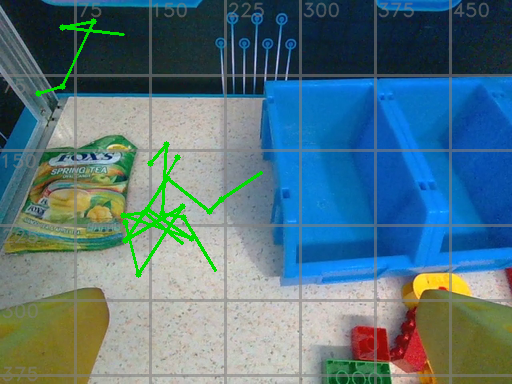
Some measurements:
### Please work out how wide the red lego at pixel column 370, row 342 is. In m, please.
0.036

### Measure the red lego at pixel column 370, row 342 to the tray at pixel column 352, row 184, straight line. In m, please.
0.212

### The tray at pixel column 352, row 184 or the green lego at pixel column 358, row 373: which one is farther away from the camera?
tray

